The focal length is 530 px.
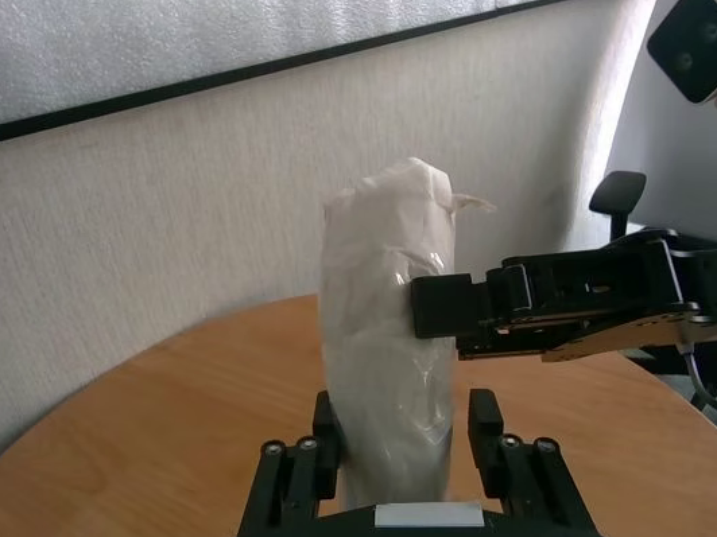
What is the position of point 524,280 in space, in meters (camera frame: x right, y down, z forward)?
(0.046, 0.003, 0.145)

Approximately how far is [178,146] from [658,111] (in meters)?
1.127

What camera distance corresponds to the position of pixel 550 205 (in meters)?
1.193

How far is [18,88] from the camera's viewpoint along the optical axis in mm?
376

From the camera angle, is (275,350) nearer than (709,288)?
No

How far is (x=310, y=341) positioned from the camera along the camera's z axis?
1.751 ft

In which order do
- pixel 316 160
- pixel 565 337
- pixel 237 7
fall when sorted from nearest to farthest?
1. pixel 565 337
2. pixel 237 7
3. pixel 316 160

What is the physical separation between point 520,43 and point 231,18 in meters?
0.576

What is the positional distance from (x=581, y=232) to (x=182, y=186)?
1182mm

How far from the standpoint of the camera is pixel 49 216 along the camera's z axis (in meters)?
0.438

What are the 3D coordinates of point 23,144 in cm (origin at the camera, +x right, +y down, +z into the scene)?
(-25.6, -9.5, 40.7)

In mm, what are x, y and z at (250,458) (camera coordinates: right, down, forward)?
(-85, 149, 418)

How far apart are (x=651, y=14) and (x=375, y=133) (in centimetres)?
93.4

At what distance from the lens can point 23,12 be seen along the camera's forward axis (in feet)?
1.196

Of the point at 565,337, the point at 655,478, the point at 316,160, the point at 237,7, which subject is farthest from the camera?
the point at 316,160

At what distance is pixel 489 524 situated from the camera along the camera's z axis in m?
0.104

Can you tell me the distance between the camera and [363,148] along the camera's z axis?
0.682 m

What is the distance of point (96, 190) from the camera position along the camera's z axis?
1.503 ft

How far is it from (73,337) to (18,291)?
66 millimetres

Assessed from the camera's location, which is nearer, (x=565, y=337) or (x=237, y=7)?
(x=565, y=337)

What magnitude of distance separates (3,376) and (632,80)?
1313mm

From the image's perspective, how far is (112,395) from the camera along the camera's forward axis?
492 millimetres

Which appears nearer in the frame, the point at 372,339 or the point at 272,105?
the point at 372,339
